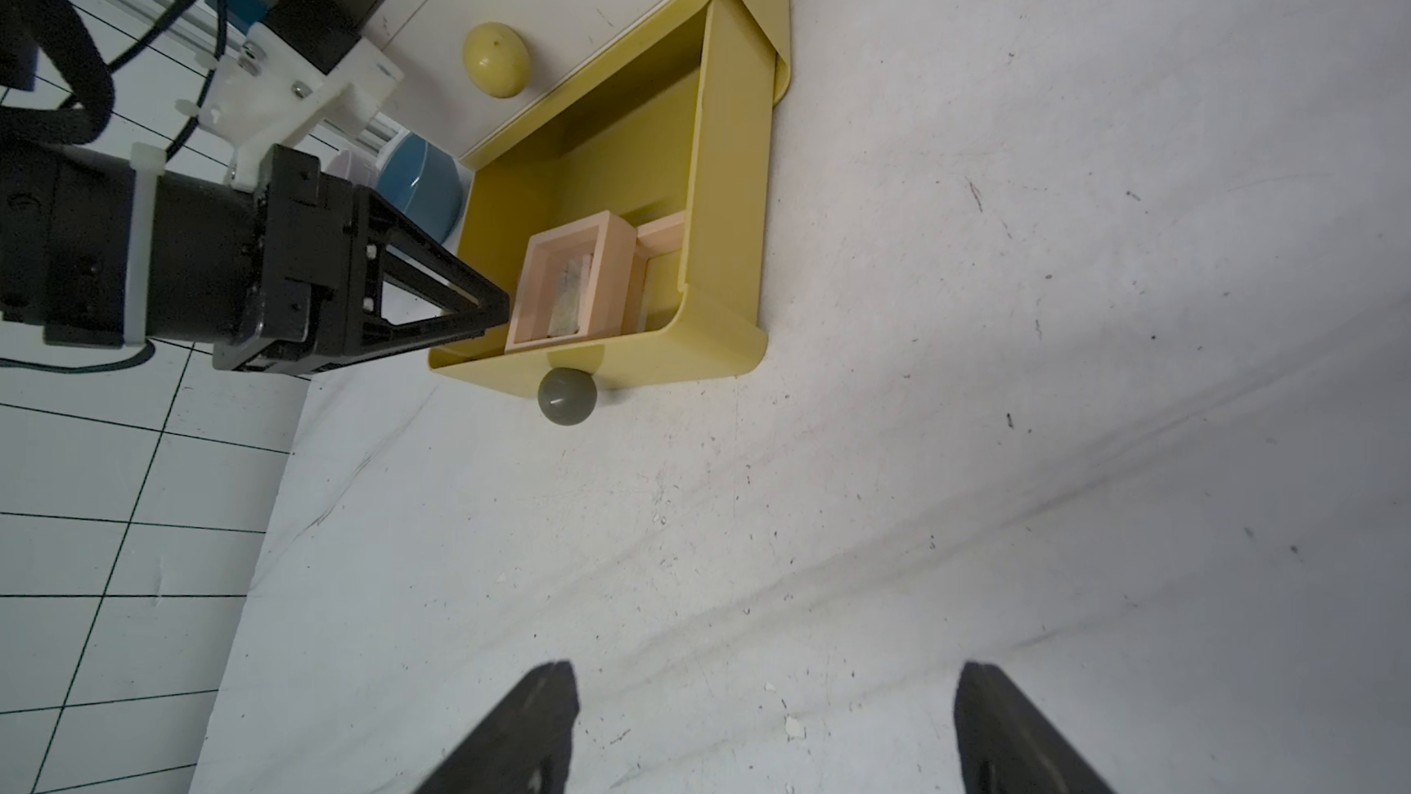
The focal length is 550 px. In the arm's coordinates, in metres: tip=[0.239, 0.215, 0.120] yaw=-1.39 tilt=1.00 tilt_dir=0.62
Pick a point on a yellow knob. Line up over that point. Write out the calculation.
Yellow knob: at (493, 44)
Where the gripper would land: (954, 666)
Offset right in the image ≈ -0.137 m
Offset up in the image ≈ 0.233 m
Image right, in the arm's axes = (cos(yaw), sin(yaw)) = (cos(-1.39), sin(-1.39)) = (0.180, -0.984)
Image up, in the arm's axes = (-sin(yaw), cos(yaw)) = (0.984, 0.180)
Move = offset right * image right + offset up * image up = -0.137 * (0.180, -0.984) + 0.233 * (0.984, 0.180) = (0.205, 0.177) m
New position = tip + move = (0.239, 0.215) + (0.205, 0.177) = (0.444, 0.392) m
Length of the move = sqrt(0.205^2 + 0.177^2) = 0.271 m
Lined up before moving (within 0.02 m)? 0.271 >= 0.02, so no
